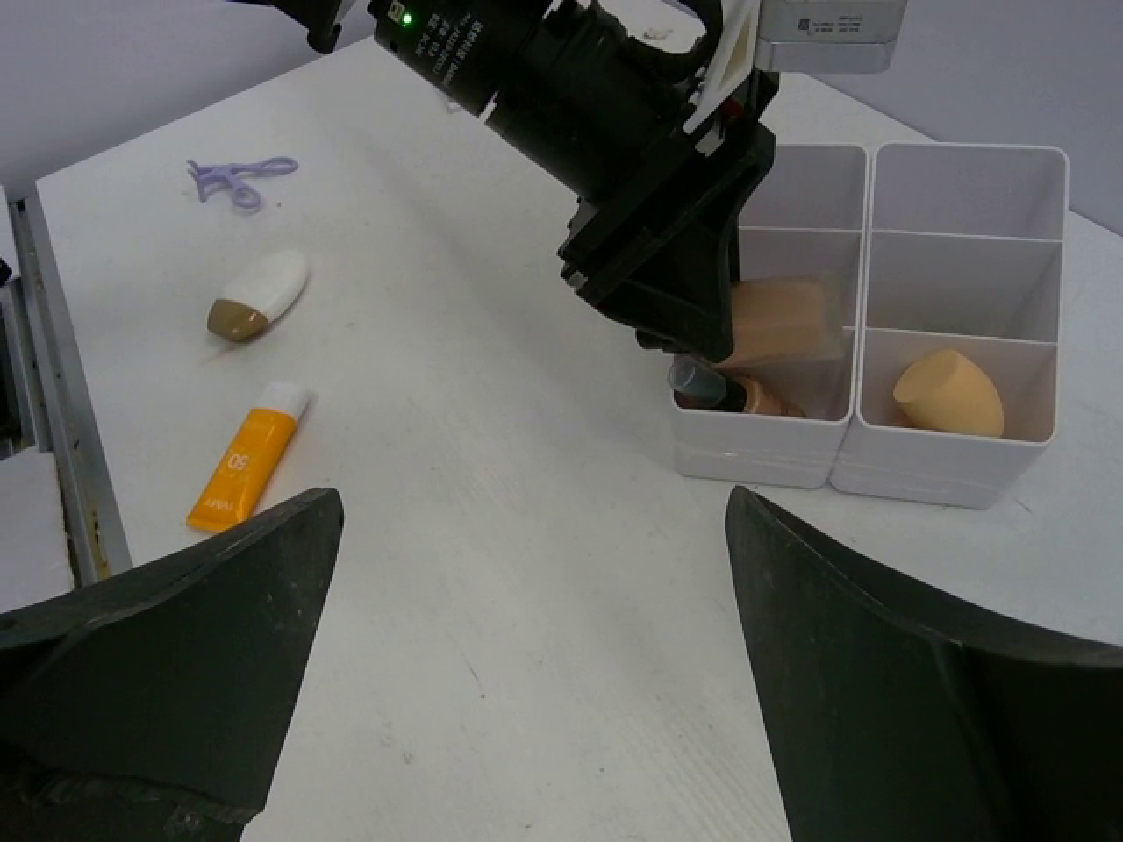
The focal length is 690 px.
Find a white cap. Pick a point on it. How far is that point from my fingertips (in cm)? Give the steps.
Where the fingertips would meet: at (532, 507), depth ≈ 14.9 cm
White cap: at (286, 399), depth ≈ 48.6 cm
Ahead = object depth − fingertip depth = 48.6 − 14.9 = 33.7 cm
Right of the fingertips ≈ -18.9 cm
Down from the fingertips ≈ -3.9 cm
Distance = √(ahead² + right² + down²) = √(33.7² + (-18.9)² + (-3.9)²) = 38.8 cm
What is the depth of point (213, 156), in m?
0.721
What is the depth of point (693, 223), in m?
0.270
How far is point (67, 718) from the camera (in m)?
0.068
